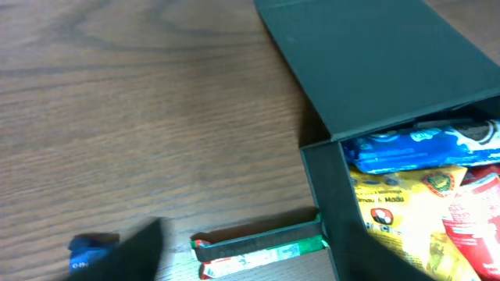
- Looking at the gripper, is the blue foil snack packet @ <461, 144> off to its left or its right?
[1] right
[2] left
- [1] right
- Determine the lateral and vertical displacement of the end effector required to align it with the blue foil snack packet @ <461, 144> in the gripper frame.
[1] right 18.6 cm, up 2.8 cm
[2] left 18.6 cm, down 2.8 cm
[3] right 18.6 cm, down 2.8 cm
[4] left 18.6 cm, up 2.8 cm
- [3] right 18.6 cm, down 2.8 cm
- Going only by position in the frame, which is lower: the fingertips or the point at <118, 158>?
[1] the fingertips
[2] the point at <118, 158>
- [1] the fingertips
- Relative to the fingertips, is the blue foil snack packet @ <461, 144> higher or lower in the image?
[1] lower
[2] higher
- [2] higher
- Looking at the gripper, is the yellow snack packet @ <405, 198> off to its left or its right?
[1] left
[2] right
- [2] right
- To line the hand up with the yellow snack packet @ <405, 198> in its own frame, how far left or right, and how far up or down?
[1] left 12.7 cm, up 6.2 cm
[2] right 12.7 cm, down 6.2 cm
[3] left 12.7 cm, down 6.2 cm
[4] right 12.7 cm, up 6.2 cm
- [2] right 12.7 cm, down 6.2 cm
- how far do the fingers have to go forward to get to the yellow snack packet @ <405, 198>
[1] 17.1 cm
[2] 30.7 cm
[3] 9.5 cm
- [3] 9.5 cm
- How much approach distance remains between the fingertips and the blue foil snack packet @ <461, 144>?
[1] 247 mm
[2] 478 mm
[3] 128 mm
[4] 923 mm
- [3] 128 mm
